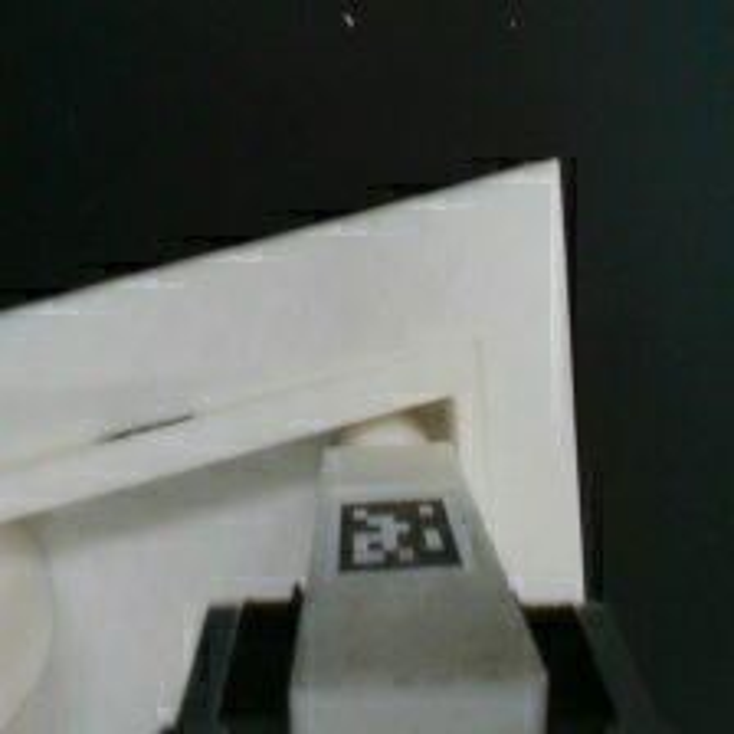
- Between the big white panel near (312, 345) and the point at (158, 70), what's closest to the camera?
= big white panel near (312, 345)
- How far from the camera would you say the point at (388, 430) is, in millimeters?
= 126
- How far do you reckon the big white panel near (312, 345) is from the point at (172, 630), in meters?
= 0.079
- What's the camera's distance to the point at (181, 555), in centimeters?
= 15.8
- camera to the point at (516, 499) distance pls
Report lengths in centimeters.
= 12.5
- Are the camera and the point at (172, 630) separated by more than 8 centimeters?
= yes
